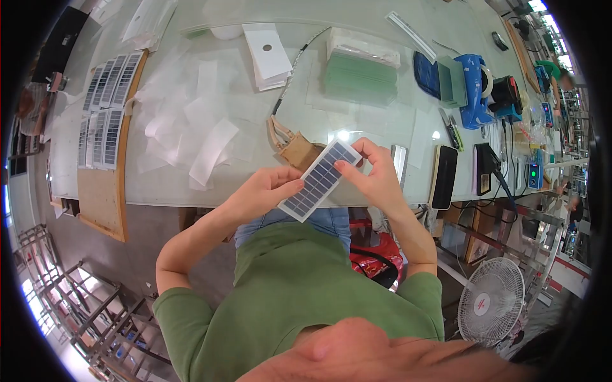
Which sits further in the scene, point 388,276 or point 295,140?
point 388,276

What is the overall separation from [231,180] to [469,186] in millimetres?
634

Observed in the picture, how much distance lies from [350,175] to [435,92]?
0.361 metres

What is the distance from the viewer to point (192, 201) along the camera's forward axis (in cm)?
35.9

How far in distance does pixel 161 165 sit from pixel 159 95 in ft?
0.494

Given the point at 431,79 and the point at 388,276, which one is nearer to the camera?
the point at 431,79

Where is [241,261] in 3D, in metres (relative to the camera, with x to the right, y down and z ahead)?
(-0.158, 0.190, 0.453)

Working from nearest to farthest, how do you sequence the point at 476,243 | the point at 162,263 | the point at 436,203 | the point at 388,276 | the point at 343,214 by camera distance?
1. the point at 162,263
2. the point at 436,203
3. the point at 343,214
4. the point at 388,276
5. the point at 476,243

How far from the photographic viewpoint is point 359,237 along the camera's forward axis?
1270mm

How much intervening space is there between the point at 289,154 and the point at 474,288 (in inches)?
39.74

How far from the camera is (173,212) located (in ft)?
3.567

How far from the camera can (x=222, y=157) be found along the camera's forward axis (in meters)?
0.330

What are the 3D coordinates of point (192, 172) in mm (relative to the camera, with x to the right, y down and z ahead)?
(-221, -28, 342)

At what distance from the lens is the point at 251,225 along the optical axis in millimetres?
505

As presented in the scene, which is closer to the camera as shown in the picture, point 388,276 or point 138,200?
point 138,200

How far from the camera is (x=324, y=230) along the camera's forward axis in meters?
0.509

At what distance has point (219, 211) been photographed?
0.250 meters

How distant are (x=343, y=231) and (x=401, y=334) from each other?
361 millimetres

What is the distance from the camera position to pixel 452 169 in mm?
400

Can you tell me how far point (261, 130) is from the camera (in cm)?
35.7

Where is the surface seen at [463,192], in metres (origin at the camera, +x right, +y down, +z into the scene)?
(0.458, 0.016, 0.425)

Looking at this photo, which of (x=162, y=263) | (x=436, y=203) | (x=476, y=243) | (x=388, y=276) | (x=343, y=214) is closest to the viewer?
(x=162, y=263)

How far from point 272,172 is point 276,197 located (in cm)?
4.6
